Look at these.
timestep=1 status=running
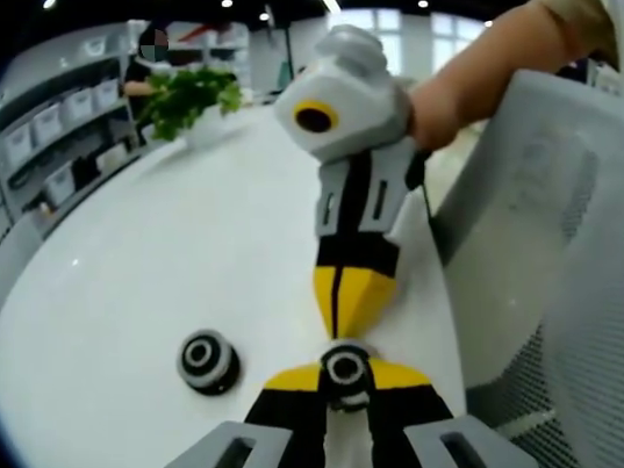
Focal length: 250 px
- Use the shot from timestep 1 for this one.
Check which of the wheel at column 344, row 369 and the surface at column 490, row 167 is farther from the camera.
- The surface at column 490, row 167
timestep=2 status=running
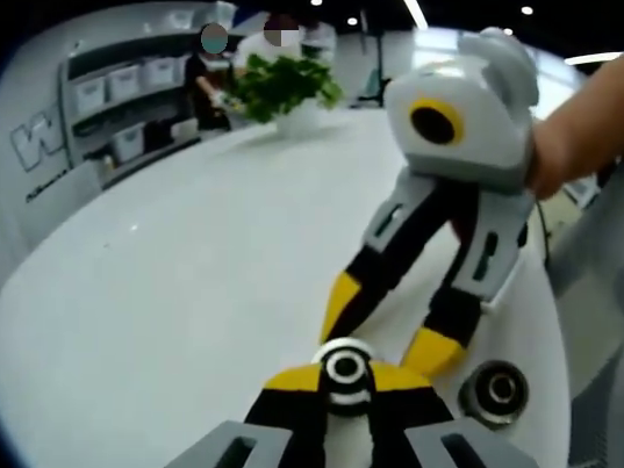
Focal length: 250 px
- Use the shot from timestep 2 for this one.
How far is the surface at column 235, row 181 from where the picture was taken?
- 44.9 cm
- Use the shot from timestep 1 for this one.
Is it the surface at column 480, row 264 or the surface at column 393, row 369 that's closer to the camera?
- The surface at column 393, row 369
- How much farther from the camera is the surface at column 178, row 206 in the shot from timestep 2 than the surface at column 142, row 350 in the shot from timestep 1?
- 23.7 cm
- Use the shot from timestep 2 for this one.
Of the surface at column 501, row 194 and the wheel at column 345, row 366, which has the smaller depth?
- The surface at column 501, row 194
